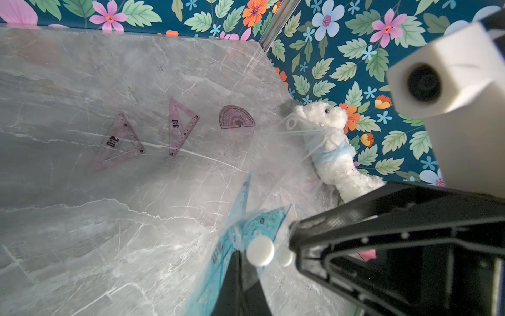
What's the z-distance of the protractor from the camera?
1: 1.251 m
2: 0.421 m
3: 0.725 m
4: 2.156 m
2: 0.421 m
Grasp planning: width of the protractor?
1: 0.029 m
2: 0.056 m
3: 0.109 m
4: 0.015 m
2: 0.056 m
